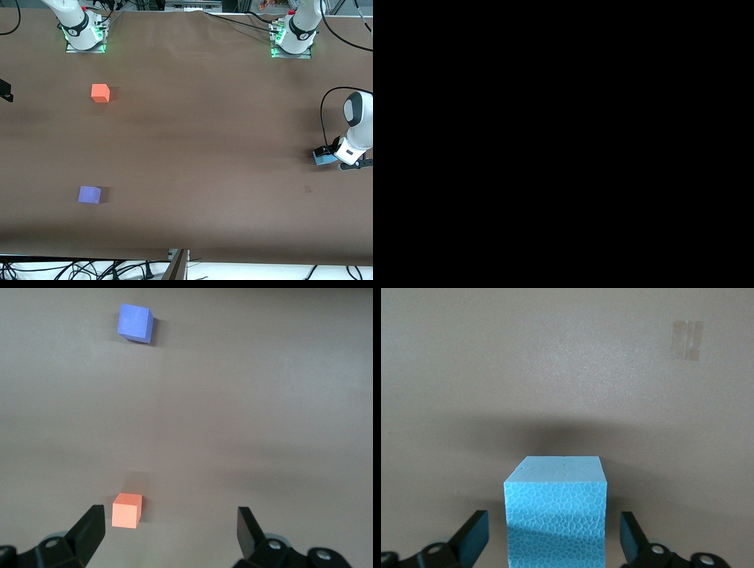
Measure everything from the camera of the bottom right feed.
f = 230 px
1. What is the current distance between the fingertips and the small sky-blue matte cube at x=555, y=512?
45 millimetres
